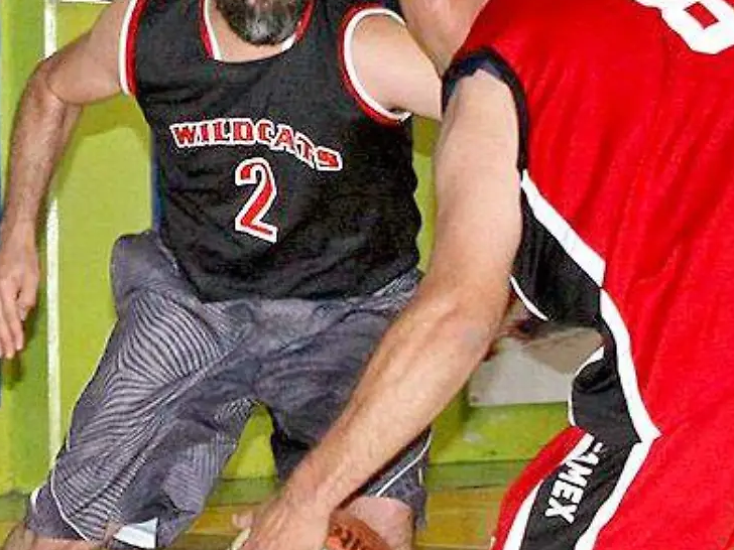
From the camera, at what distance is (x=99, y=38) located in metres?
6.21

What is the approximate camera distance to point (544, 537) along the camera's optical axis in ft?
13.9

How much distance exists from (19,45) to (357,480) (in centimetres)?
854

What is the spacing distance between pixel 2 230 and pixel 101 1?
620cm

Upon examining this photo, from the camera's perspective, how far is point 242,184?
19.7ft

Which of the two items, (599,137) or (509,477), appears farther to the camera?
(509,477)

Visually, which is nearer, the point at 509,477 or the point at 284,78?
the point at 284,78

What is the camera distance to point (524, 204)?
164 inches

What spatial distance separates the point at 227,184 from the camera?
6.01 m

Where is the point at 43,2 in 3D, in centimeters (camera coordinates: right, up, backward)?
(-141, 119, -1229)

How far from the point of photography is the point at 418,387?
400 cm

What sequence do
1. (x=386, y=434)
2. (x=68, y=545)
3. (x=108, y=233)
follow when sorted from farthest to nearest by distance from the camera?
(x=108, y=233)
(x=68, y=545)
(x=386, y=434)

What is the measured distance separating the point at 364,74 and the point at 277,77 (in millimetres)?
188

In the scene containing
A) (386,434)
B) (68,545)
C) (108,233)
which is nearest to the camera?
(386,434)

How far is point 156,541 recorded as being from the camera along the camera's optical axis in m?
6.10

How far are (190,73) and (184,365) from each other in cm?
62

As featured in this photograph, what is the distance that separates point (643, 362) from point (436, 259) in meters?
0.38

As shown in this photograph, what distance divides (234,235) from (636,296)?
76.7 inches

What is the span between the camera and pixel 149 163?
12.5m

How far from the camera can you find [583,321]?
4374 mm

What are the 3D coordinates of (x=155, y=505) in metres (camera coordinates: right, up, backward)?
(-0.45, -0.50, -6.06)

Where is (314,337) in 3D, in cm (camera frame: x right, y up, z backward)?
(-11, -14, -601)

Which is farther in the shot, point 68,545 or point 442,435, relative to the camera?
point 442,435
